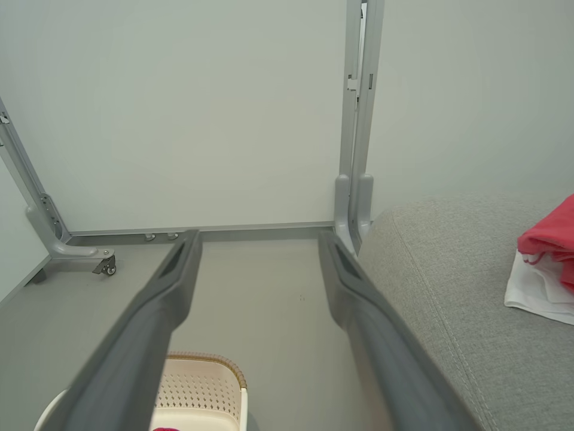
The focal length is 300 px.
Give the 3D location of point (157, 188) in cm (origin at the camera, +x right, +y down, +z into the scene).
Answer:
(-40.7, -8.4, 87.9)

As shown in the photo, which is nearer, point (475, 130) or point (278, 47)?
point (278, 47)

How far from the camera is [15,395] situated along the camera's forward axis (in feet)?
1.813

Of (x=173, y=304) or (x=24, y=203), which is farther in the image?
(x=24, y=203)

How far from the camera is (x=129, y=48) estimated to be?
67.4cm

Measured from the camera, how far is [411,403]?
0.189 ft

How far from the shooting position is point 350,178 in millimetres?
883

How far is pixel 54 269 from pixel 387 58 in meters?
1.189

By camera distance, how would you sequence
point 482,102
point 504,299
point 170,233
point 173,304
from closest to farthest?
1. point 173,304
2. point 504,299
3. point 482,102
4. point 170,233

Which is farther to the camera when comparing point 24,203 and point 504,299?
point 24,203

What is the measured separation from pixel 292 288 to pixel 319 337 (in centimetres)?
16.2

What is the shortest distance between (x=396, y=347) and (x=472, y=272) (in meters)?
0.349

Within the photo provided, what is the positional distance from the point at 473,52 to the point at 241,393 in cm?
86.2

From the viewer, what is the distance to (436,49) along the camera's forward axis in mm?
715

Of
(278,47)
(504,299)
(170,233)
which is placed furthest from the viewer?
(170,233)

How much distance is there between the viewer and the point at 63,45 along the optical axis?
65.7 centimetres

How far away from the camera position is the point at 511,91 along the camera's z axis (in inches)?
30.05

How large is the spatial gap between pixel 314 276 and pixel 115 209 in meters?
0.677

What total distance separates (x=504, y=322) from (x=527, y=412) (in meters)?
0.082

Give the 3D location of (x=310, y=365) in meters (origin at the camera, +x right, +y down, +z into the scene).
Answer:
(0.047, 0.317, 0.629)

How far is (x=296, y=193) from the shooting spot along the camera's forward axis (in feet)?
2.958

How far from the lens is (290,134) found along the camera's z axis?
811 mm

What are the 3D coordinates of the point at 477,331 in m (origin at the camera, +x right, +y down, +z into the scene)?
(0.184, 0.113, 0.305)
